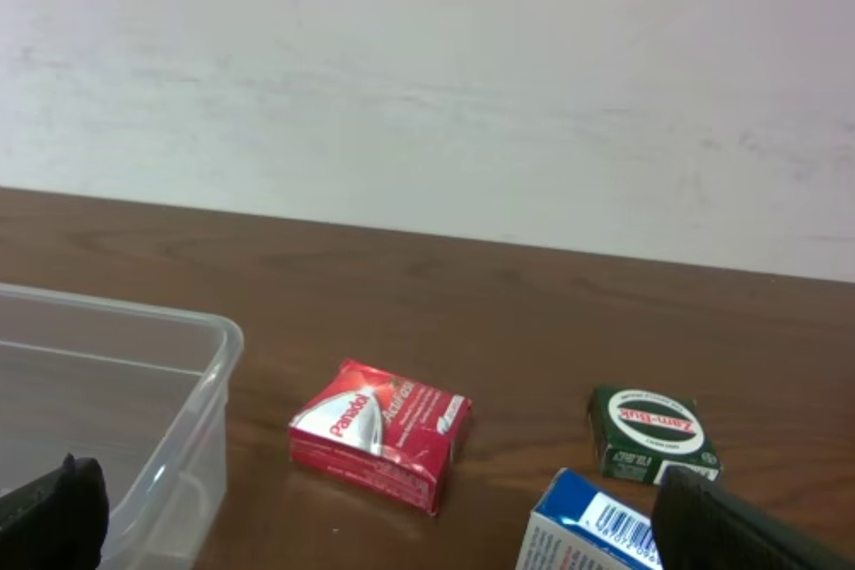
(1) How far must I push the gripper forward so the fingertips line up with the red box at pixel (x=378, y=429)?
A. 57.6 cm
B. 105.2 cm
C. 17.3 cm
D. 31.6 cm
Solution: C
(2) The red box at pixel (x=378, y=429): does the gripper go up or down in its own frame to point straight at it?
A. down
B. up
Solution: A
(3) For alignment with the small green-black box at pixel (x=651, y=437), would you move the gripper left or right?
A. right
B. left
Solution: A
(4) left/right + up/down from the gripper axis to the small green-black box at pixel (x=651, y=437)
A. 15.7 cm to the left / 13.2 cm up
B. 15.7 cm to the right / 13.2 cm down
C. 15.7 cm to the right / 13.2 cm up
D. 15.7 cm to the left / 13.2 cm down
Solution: B
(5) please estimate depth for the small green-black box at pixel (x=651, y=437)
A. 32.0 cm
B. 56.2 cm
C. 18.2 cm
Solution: A
